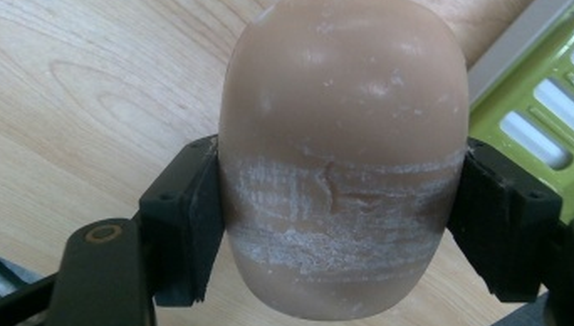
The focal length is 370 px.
Pixel x=126, y=197 and pixel x=183, y=202: distance, in cm? No need to be exact.
14

Where in the image can you see the worktop? Answer 'unknown' if you can't see it.
x=84, y=49

Give a pixel on the soap, and its distance along the optical axis in cm. Answer 'unknown' if you can't see it.
x=344, y=141, 7 cm

Please report the distance between the lens and pixel x=56, y=147. I need it in cm. No need to be exact.
18

